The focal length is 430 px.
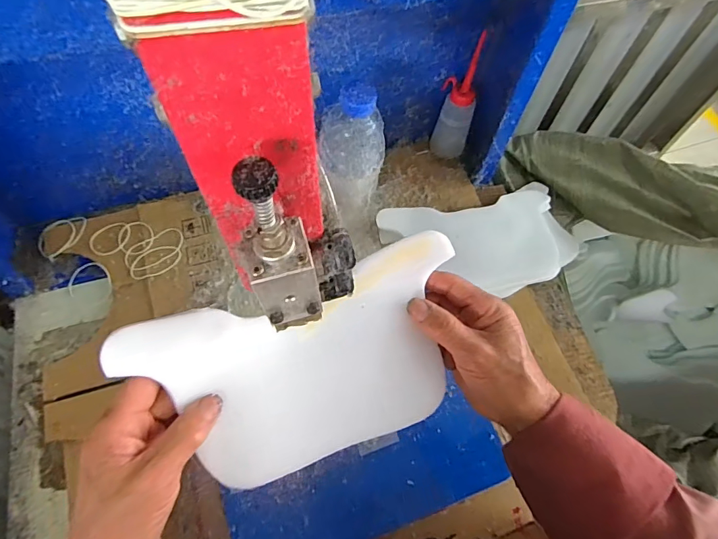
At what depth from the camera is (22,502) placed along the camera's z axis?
46.0 centimetres

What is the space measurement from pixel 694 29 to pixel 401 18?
535 millimetres

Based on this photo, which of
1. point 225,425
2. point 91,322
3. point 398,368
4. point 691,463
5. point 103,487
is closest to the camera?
point 103,487

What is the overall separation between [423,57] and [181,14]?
0.485 m

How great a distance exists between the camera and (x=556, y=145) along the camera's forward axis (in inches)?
27.61

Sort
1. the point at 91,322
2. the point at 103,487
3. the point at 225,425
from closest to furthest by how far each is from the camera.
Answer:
the point at 103,487
the point at 225,425
the point at 91,322

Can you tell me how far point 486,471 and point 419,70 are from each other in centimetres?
49.8

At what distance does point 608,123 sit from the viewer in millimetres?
890

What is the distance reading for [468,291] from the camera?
0.348m

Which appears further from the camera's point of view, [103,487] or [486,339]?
[486,339]

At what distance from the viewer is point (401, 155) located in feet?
2.186

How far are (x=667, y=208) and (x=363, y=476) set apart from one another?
0.595 metres

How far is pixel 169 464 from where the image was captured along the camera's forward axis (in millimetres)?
270

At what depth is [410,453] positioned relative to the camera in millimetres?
483

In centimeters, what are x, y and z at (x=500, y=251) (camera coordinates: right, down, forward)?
(19.4, -2.5, 59.3)

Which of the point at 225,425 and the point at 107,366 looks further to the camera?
the point at 225,425

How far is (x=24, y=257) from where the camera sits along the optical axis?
1.901ft

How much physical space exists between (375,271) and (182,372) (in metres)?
0.160

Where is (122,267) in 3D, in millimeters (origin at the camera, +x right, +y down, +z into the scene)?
(-313, -2, 574)

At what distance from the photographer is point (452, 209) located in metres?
0.639

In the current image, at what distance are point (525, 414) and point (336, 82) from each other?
437 mm

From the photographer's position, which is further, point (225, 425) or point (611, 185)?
point (611, 185)

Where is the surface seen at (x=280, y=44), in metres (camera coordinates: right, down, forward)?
(-0.028, -0.081, 0.157)
